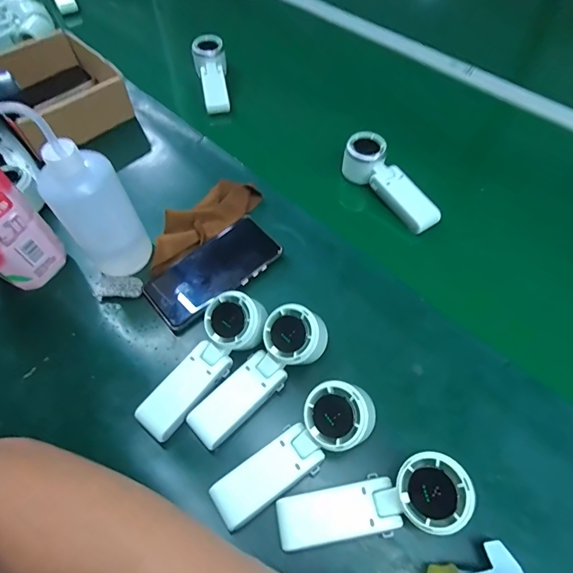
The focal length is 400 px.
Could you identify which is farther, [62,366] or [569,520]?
[62,366]

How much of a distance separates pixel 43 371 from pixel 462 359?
459 millimetres

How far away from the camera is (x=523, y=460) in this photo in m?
0.379

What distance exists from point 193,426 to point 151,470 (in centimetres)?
5.9

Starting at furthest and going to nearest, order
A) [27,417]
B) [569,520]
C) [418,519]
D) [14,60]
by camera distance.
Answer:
[14,60], [27,417], [569,520], [418,519]

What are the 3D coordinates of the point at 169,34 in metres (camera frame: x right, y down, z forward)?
(-0.372, -0.801, 1.267)

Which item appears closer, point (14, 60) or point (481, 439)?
point (481, 439)

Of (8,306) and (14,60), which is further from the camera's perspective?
(14,60)

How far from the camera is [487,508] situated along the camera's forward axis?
34.8 centimetres

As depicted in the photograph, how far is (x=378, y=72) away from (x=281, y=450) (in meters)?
0.805

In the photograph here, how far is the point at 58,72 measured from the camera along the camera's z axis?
2.276 ft

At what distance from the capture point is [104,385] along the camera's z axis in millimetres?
433

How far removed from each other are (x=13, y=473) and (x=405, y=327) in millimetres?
380

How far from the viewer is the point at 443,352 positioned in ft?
1.427

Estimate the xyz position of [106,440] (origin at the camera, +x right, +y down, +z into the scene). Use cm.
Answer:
(-18.2, 15.6, 40.3)

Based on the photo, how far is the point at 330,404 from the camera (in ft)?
1.176

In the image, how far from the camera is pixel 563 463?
378 millimetres

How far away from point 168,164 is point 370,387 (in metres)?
0.464

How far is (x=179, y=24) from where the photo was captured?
1253 millimetres

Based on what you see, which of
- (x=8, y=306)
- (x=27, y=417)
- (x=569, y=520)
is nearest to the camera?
(x=569, y=520)

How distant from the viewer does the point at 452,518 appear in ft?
1.006

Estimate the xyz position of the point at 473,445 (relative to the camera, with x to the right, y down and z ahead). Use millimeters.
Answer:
(179, 152, 381)

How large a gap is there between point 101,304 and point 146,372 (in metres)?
0.106
